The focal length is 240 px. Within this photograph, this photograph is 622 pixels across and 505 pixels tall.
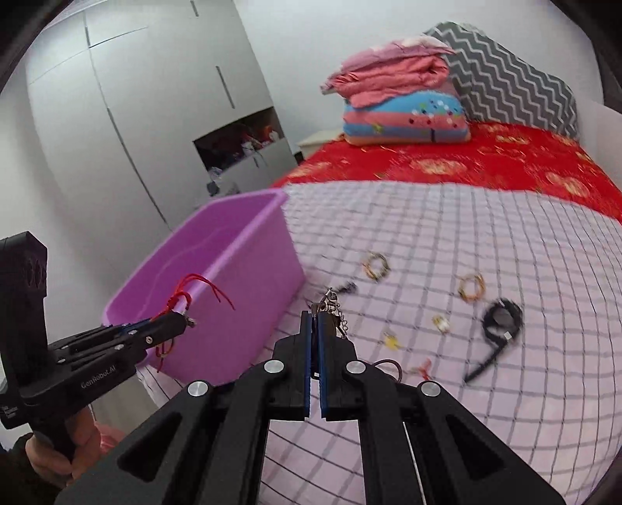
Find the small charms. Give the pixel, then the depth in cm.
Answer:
[441,323], 32.6 cm

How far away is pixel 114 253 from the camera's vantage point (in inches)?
46.78

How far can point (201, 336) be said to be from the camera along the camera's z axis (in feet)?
0.881

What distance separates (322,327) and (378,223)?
50.2 centimetres

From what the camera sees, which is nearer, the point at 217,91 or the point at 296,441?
the point at 296,441

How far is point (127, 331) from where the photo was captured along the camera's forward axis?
13.4cm

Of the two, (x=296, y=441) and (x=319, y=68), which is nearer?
(x=296, y=441)

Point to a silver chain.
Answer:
(335, 309)

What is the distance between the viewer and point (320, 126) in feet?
6.654

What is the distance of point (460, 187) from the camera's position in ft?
1.938

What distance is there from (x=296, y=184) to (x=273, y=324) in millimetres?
675

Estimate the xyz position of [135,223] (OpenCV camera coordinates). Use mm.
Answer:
(-1200, -283, 1275)

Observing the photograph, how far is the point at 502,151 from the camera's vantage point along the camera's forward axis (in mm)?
735

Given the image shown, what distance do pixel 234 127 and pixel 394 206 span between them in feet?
7.300

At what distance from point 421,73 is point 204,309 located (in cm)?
121.2

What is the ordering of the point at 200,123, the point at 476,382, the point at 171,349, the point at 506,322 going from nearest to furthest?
the point at 171,349 < the point at 476,382 < the point at 506,322 < the point at 200,123

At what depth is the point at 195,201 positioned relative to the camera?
5.356 ft

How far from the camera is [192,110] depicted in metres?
1.386

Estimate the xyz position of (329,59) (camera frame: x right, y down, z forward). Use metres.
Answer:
(0.145, -1.740, 1.461)
